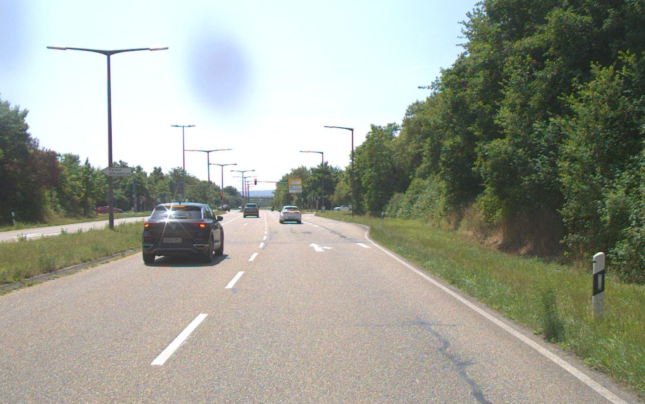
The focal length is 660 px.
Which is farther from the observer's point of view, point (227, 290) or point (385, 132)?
point (385, 132)

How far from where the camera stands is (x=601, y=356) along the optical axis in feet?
20.1

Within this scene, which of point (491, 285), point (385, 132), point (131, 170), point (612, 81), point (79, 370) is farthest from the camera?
point (385, 132)

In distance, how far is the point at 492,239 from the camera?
89.2 feet

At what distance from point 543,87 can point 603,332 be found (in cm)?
1425

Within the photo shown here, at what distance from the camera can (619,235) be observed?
1495 centimetres

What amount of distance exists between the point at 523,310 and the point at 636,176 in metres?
8.60

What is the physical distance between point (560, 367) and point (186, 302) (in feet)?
19.8

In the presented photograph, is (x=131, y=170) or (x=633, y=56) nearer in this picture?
(x=633, y=56)

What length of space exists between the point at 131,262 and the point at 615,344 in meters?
13.9

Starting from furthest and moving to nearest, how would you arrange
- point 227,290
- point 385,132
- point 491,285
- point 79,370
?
point 385,132
point 227,290
point 491,285
point 79,370

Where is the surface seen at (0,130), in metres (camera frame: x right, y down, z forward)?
(-24.77, -5.26, 51.36)

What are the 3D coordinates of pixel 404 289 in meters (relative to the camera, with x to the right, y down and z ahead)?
(1.49, 1.50, 11.90)

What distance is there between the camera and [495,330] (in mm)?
8001

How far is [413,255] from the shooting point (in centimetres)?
1876

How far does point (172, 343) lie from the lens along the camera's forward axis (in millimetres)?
7377

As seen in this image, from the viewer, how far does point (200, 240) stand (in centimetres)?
1643

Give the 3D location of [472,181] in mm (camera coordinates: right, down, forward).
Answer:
(9349, -1180, 40777)

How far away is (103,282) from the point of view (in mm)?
13155

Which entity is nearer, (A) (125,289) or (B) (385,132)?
(A) (125,289)

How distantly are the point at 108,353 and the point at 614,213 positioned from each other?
11.9 metres

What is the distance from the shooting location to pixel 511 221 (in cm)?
2606

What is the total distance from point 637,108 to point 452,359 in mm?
12986
